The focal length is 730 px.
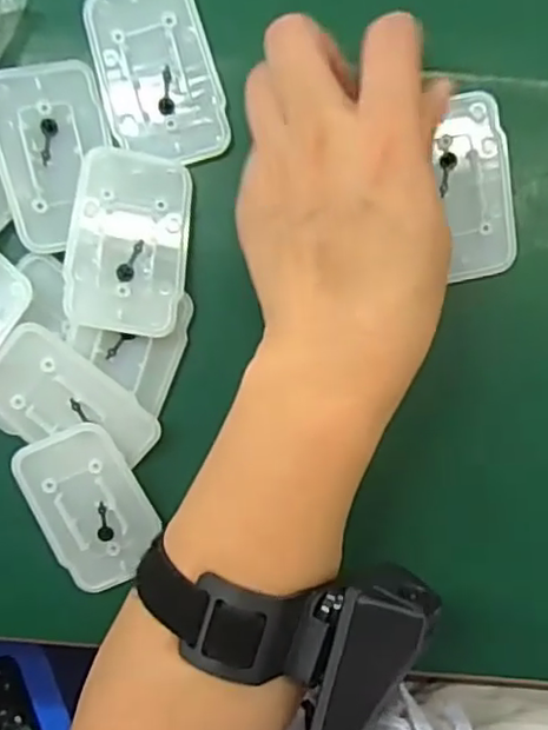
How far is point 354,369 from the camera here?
0.242 metres

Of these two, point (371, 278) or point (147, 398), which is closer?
point (371, 278)

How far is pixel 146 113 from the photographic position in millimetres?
305

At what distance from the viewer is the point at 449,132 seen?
301 mm

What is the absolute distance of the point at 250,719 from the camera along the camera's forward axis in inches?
9.84

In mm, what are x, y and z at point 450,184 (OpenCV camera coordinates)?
(71, -71, 303)

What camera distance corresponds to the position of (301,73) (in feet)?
0.846

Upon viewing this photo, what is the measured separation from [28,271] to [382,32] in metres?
0.159

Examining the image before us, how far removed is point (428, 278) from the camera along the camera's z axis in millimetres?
248

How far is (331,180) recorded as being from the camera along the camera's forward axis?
248 mm

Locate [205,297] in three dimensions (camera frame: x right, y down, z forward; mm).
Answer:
(-28, -27, 308)

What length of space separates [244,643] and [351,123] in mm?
176

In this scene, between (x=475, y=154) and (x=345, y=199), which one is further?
(x=475, y=154)

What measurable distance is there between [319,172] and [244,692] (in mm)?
181

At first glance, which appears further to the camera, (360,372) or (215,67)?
(215,67)

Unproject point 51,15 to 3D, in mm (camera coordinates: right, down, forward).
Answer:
(-86, -133, 308)

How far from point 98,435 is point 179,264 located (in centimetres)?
7.6

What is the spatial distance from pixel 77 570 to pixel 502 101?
0.257 meters

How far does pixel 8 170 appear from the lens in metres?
0.299

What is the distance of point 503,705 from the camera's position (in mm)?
330

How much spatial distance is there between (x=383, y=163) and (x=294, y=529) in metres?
0.122
